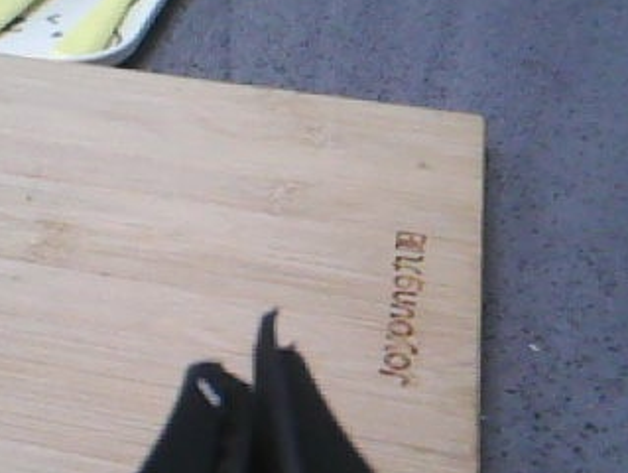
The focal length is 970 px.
<question>From the camera's point of view, which is nearer: the point at (447, 462) or the point at (184, 85)?</question>
<answer>The point at (447, 462)</answer>
<question>From the camera's point of view, is the point at (455, 111) or the point at (341, 205) farther away?</question>
<answer>The point at (455, 111)</answer>
<question>Estimate how far from the lens the point at (182, 135) is.</question>
<answer>376 millimeters</answer>
